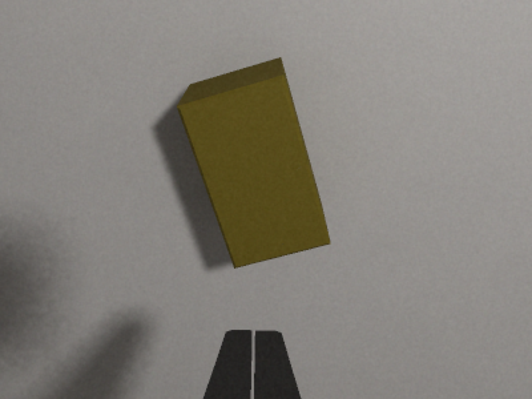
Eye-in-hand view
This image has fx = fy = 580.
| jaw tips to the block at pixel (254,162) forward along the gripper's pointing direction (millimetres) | 101 |
